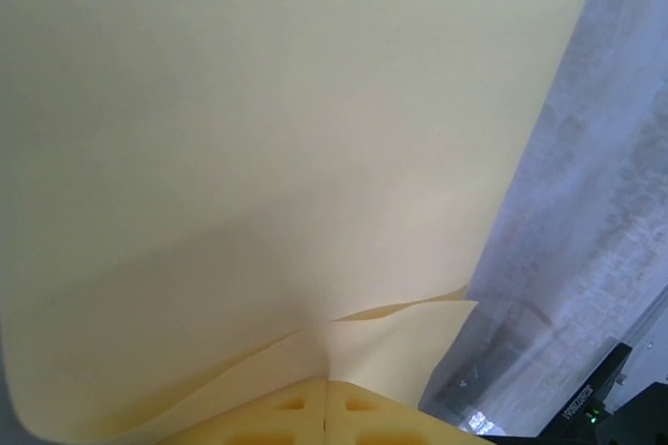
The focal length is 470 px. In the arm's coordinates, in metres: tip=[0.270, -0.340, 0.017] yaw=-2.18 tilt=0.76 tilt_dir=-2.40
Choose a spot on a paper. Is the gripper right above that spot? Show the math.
Paper: pixel (258, 140)
Spot straight below the gripper: (313, 393)
Error right in the picture ~ -0.008 m
Error up in the picture ~ 0.058 m
Picture right, in the arm's axes = (cos(yaw), sin(yaw)) = (cos(-2.18), sin(-2.18)) = (-0.572, -0.820)
Picture up, in the arm's axes = (-sin(yaw), cos(yaw)) = (0.820, -0.572)
Move = error right * picture right + error up * picture up = -0.008 * (-0.572, -0.820) + 0.058 * (0.820, -0.572) = (0.052, -0.027) m
Goal = tip + move = (0.270, -0.340) + (0.052, -0.027) = (0.322, -0.367) m
Length of the move = sqrt(0.052**2 + (-0.027)**2) = 0.059 m
Lined up (within 0.02 m)? 0.059 >= 0.02, so no
